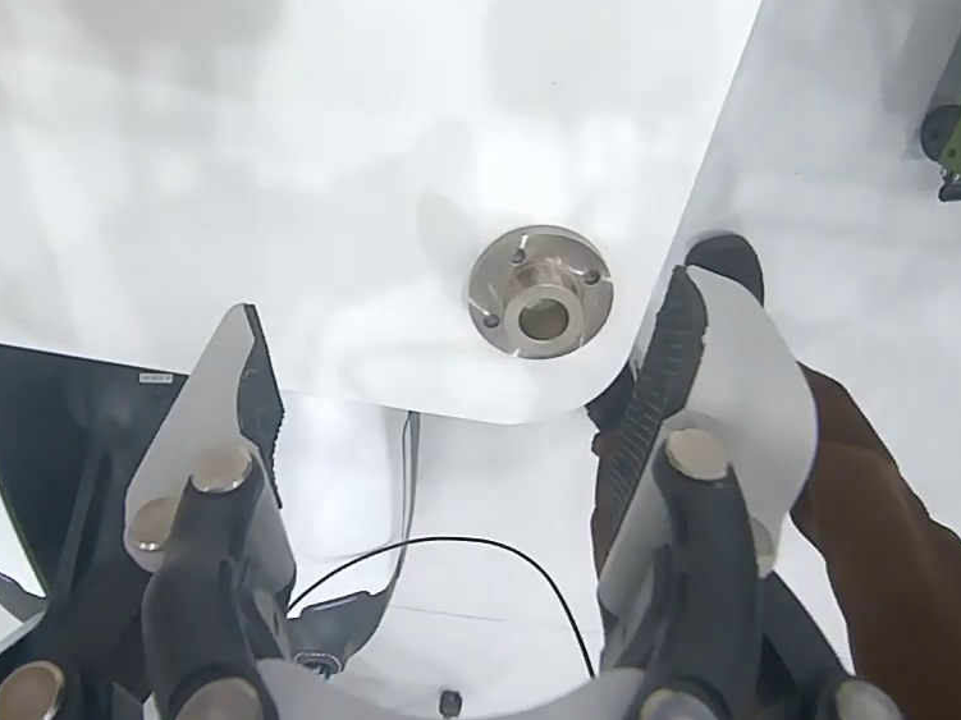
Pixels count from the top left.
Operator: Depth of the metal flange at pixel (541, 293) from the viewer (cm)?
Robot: About 22.3 centimetres.
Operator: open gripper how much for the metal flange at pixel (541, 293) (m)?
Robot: Best guess: 0.057 metres.
